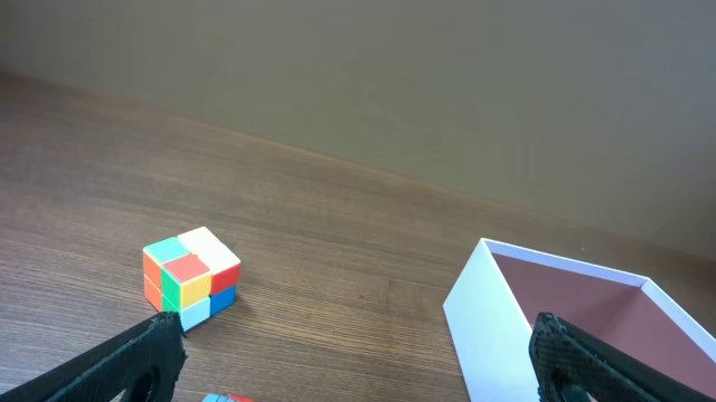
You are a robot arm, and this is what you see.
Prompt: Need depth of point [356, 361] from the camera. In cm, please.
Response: 29.1 cm

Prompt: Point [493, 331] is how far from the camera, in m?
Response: 0.277 m

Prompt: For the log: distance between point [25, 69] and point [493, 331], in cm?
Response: 74.4 cm

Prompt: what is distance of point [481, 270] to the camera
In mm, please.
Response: 316 mm

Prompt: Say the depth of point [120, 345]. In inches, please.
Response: 2.9 in

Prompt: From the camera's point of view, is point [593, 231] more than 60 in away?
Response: nope

